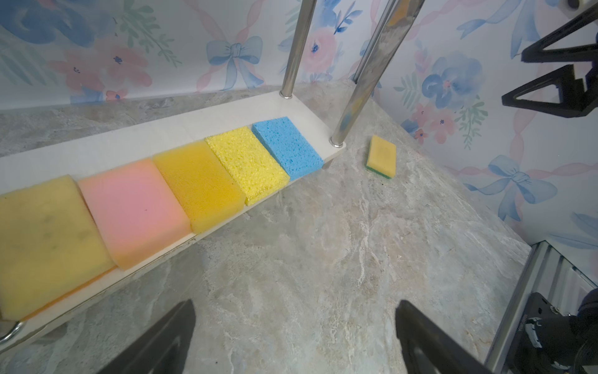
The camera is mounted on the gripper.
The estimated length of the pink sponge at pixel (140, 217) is 102 millimeters.
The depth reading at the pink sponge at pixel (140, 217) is 216 millimeters.
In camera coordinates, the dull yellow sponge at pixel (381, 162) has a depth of 511 millimeters.
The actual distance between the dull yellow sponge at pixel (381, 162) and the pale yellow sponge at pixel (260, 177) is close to 336 millimeters.
